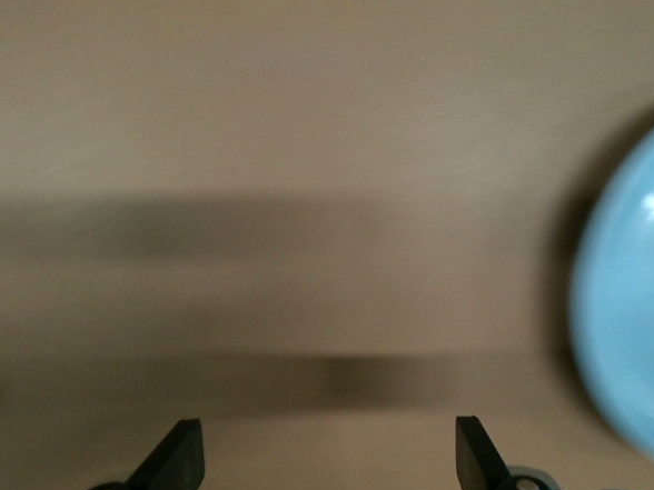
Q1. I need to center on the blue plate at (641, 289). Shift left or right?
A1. right

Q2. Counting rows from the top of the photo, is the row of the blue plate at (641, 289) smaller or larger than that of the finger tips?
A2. smaller

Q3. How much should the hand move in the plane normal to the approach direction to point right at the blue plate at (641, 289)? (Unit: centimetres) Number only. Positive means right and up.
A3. 15.4, 4.2

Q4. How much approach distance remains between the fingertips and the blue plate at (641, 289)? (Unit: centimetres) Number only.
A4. 5.5

